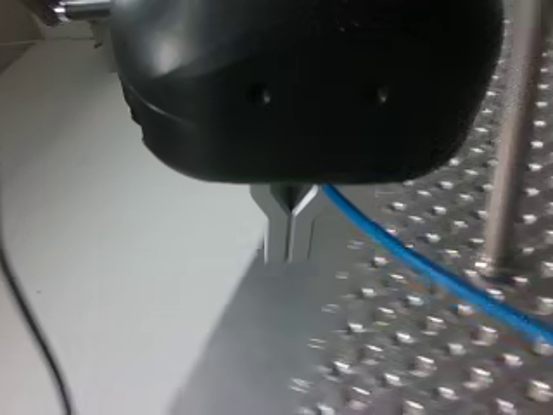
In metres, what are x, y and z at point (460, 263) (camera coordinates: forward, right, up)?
(0.244, 0.084, -0.026)

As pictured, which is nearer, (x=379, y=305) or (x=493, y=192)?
(x=493, y=192)

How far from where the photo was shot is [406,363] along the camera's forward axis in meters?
0.211

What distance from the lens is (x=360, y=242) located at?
265mm

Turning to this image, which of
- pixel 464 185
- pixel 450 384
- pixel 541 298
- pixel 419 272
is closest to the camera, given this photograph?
pixel 450 384

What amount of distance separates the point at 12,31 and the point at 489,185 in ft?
9.325

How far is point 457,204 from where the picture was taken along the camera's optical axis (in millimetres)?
275

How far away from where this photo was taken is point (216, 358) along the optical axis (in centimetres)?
22.8

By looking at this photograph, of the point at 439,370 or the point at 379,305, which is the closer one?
the point at 439,370

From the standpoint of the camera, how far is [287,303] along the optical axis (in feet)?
0.802

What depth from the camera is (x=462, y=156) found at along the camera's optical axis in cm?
30.1

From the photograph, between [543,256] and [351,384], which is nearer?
[351,384]

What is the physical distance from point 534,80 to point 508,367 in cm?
10.5

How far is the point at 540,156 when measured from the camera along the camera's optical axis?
0.288 metres

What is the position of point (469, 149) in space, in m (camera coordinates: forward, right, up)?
(0.304, 0.108, 0.032)

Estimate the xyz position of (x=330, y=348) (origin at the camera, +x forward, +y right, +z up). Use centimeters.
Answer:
(22.2, 2.3, -6.0)

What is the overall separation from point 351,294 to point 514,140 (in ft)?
0.310

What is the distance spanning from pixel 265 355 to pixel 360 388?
43mm

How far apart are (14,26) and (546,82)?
2807 millimetres

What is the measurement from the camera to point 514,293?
0.744 ft

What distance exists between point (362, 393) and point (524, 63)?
130 millimetres

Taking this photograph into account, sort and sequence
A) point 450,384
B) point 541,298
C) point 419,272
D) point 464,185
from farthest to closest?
1. point 464,185
2. point 419,272
3. point 541,298
4. point 450,384

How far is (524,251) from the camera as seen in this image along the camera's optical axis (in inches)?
9.56
